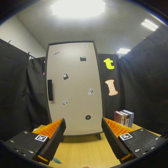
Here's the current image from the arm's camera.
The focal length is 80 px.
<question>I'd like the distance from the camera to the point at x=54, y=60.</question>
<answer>I'd say 0.488 meters.</answer>
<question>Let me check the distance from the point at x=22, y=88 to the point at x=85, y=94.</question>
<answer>I'd say 1.009 meters.</answer>
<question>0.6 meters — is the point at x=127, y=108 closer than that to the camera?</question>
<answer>No</answer>
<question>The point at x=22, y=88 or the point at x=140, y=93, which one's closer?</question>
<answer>That's the point at x=22, y=88.</answer>
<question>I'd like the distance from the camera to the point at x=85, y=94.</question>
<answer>Roughly 0.459 meters from the viewpoint.</answer>
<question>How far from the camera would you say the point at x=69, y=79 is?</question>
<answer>0.470 meters from the camera.</answer>
